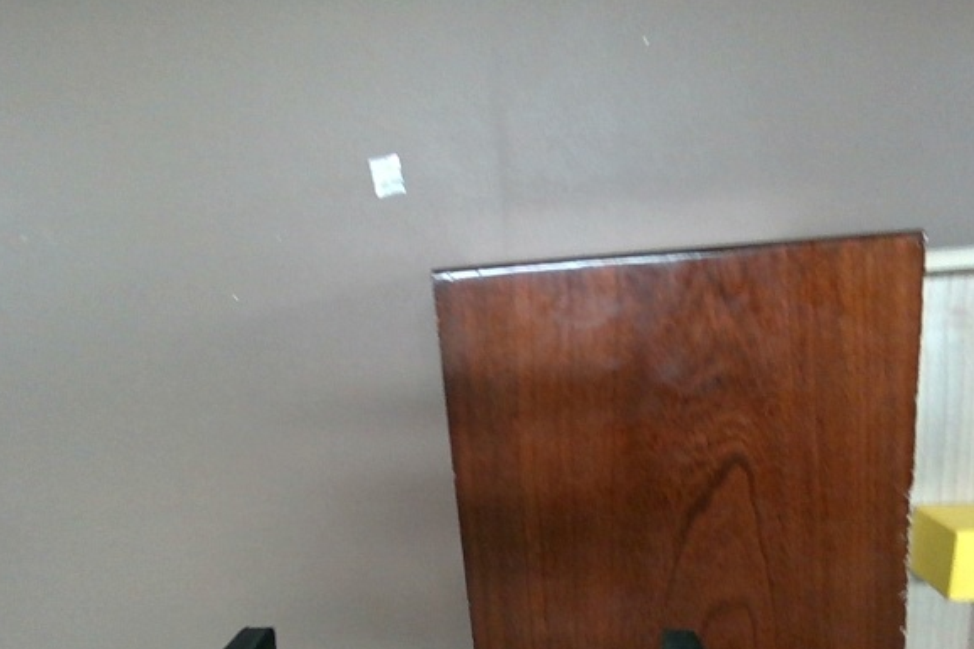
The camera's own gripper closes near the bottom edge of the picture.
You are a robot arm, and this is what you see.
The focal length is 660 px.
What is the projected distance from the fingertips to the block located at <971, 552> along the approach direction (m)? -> about 0.247m
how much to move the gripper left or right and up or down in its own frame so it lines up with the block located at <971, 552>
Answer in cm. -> 30.5cm to the right, then 5.8cm down
